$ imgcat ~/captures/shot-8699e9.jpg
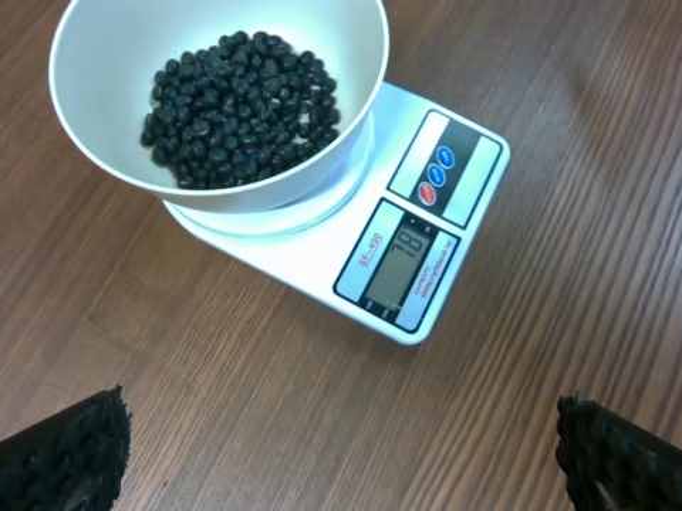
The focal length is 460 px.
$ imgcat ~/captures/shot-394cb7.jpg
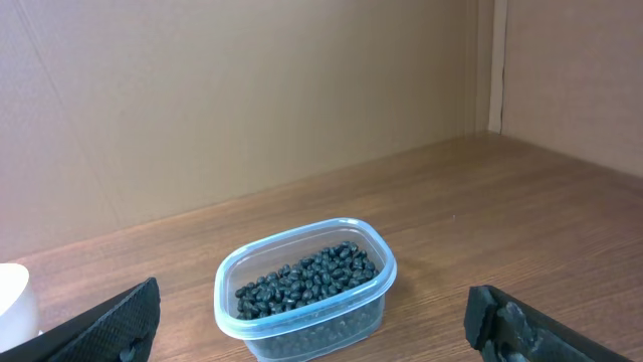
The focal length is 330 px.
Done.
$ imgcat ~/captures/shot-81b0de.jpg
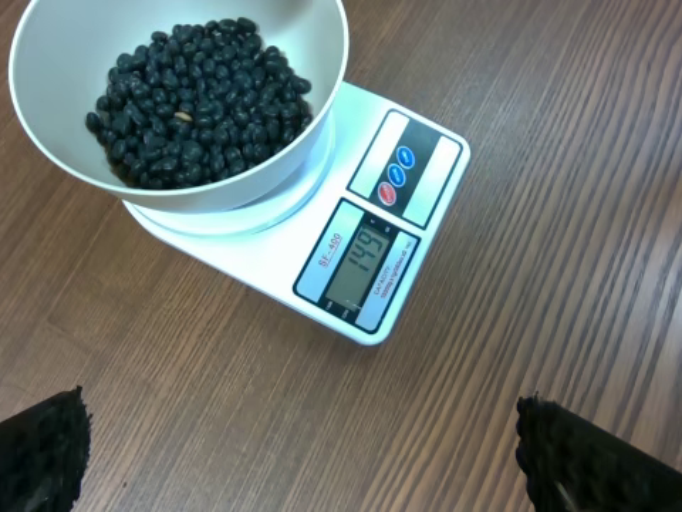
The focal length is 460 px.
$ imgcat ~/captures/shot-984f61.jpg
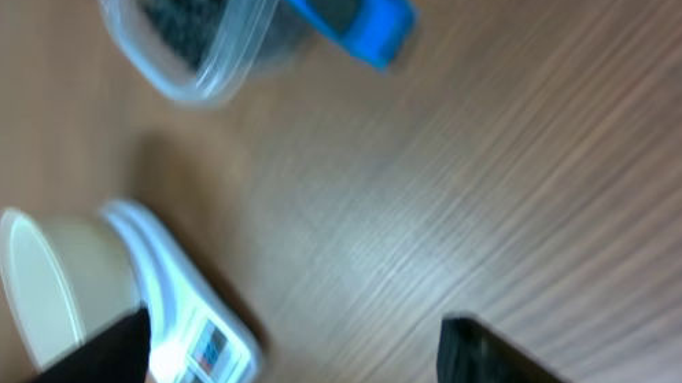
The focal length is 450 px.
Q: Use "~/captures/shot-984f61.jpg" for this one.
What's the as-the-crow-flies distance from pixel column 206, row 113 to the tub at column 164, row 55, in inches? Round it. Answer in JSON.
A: {"estimate_in": 4}
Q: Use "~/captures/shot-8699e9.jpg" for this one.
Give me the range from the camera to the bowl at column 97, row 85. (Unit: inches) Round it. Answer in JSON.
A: {"estimate_in": 10}
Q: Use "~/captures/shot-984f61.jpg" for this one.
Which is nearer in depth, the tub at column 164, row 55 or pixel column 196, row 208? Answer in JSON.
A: {"estimate": "tub at column 164, row 55"}
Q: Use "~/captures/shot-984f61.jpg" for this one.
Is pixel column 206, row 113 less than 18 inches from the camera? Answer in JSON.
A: {"estimate": true}
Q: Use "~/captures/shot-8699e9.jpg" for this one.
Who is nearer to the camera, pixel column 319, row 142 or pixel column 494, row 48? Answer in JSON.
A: {"estimate": "pixel column 319, row 142"}
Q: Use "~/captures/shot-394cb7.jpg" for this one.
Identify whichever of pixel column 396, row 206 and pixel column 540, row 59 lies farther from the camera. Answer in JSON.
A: {"estimate": "pixel column 540, row 59"}
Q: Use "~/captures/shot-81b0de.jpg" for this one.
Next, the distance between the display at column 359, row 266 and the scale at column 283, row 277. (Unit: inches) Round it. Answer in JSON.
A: {"estimate_in": 2}
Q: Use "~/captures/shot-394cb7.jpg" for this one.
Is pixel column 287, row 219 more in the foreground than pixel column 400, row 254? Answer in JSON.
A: {"estimate": false}
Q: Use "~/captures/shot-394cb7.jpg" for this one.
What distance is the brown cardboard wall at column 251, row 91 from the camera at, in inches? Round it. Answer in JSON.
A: {"estimate_in": 22}
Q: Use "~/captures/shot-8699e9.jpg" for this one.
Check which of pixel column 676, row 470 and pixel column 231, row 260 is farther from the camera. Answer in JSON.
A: {"estimate": "pixel column 231, row 260"}
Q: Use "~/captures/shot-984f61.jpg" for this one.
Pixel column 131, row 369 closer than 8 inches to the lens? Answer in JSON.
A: {"estimate": true}
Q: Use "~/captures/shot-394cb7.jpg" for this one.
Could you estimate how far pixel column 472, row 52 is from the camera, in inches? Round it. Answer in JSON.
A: {"estimate_in": 25}
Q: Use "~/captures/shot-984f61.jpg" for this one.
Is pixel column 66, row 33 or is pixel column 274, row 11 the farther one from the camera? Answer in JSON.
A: {"estimate": "pixel column 66, row 33"}
